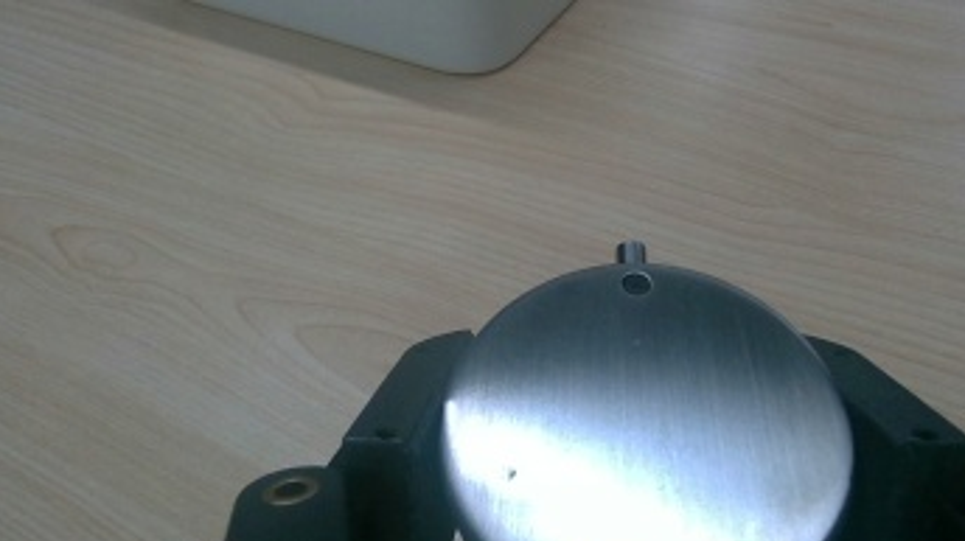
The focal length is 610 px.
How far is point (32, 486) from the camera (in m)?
0.18
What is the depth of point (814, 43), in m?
0.32
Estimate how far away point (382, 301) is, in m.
0.22
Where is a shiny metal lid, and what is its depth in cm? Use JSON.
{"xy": [649, 444], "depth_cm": 6.2}
